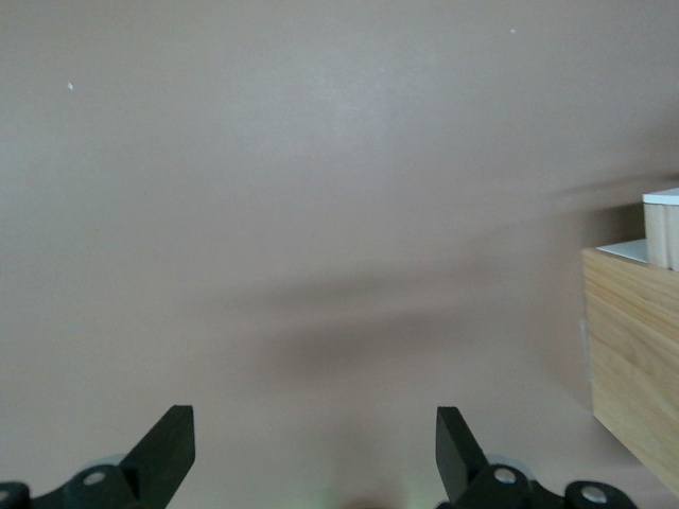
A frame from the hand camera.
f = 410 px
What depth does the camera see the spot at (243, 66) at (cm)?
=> Estimated at 50.2 cm.
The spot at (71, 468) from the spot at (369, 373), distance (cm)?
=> They're about 48.1 cm apart.
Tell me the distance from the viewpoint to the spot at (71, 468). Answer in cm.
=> The depth is 62.3 cm.
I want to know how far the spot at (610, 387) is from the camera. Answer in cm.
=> Close to 52.1 cm.
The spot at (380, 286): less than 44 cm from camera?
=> No.
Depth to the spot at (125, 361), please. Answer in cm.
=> Somewhere near 58.5 cm.
